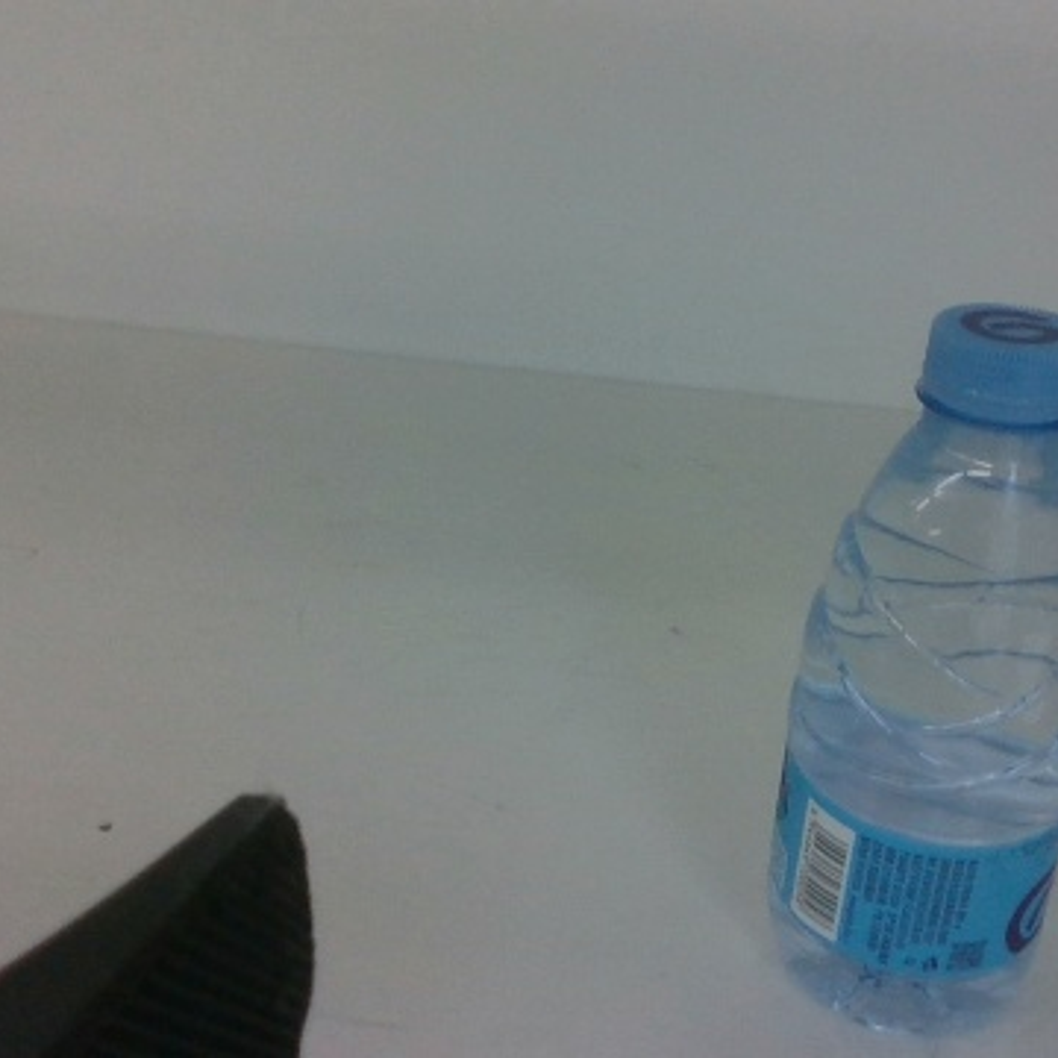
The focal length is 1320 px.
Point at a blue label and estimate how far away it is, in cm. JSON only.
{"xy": [924, 909], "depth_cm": 27.8}
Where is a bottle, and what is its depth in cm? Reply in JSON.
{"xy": [944, 692], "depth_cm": 26.1}
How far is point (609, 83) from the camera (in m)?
0.589
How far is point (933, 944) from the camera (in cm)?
28.1
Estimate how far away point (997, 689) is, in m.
0.257
